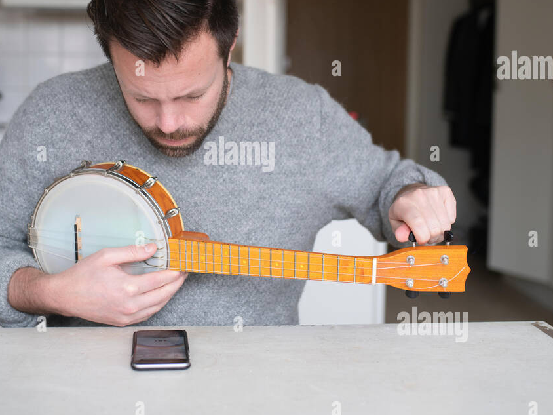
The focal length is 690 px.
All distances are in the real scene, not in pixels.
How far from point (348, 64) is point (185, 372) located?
4403 millimetres

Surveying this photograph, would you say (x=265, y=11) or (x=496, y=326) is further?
(x=265, y=11)

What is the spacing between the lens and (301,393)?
0.78 meters

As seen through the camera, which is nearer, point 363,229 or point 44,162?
point 44,162

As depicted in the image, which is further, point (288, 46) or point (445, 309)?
point (288, 46)

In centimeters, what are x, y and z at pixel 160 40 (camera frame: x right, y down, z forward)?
(-18, -26, 106)

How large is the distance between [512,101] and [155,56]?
3.16m

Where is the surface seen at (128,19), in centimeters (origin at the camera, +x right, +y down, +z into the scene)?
(-23, -29, 106)

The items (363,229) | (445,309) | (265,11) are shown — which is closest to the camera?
(363,229)

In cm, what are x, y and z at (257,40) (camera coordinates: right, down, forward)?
(-8, -65, 266)

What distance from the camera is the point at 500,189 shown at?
13.0 ft

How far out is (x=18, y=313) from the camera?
1.08 m

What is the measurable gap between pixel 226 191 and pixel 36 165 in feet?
1.19

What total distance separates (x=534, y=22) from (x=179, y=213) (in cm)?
310

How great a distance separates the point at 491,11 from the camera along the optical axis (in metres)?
4.31

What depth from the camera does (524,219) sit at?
3.85m

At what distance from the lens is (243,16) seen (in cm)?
275

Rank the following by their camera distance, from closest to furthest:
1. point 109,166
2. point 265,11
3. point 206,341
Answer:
point 206,341 → point 109,166 → point 265,11

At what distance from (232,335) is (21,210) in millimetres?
540

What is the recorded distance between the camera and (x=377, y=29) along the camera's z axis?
4996mm

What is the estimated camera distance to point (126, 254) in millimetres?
995

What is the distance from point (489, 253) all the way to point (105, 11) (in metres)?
3.46

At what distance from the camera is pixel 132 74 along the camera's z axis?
1099 mm
